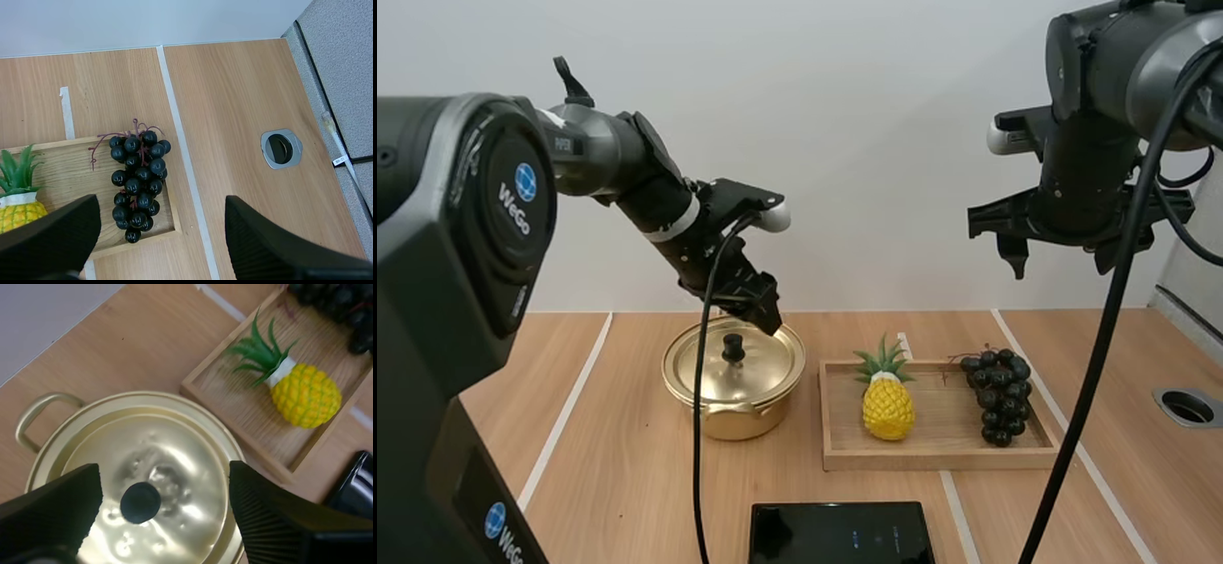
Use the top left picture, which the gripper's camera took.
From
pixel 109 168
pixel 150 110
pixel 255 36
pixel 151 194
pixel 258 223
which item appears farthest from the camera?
pixel 255 36

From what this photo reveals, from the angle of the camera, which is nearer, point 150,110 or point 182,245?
point 182,245

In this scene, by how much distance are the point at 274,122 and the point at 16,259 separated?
412 mm

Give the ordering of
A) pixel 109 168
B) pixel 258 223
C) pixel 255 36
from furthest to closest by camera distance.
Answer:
pixel 255 36 > pixel 109 168 > pixel 258 223

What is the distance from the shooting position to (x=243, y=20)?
1.268 ft

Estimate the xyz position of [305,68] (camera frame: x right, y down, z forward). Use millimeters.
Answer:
(227, -142, 433)

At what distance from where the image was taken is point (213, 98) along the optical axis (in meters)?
0.399

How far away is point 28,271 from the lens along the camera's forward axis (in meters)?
0.067

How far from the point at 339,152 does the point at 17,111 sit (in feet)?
1.724

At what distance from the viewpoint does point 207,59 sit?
41.5cm

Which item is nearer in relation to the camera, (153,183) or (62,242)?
(62,242)

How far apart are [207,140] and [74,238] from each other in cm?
29.9

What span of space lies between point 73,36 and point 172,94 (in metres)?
0.170

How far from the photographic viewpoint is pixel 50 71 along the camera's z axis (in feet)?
1.151

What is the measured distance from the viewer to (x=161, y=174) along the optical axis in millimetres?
297

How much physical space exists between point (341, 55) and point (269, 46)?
0.133 m

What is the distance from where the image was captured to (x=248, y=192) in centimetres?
37.0

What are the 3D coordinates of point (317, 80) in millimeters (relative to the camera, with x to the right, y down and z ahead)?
(240, -116, 417)

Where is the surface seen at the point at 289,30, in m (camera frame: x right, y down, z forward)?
(0.203, -0.223, 0.447)

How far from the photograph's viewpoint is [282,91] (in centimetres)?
43.2

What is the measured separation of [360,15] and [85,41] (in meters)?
0.411

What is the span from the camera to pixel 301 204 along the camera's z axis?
1.263ft

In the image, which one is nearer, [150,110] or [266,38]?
[150,110]
